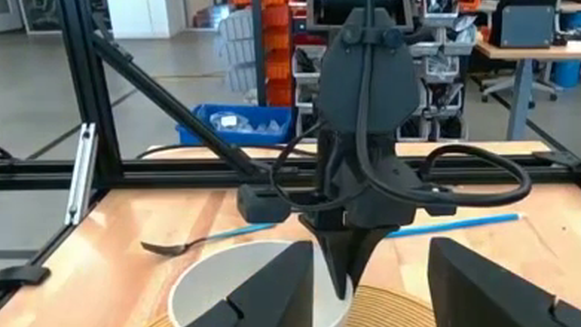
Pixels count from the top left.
the depth at point 158,223?
[A] 66 cm
[B] 132 cm
[C] 16 cm
[D] 33 cm

[A] 66 cm

what is distance of point 167,155 to the camera
[A] 39 cm
[B] 186 cm
[C] 403 cm
[D] 85 cm

[D] 85 cm

Camera distance of point 482,21?
[A] 116 cm
[B] 246 cm

[B] 246 cm

Find the distance between point 28,27 and the camera.
[A] 321 cm
[B] 615 cm

[B] 615 cm

Checking: how far is point 248,17 from my camera right now?
[A] 260 cm
[B] 385 cm

[A] 260 cm

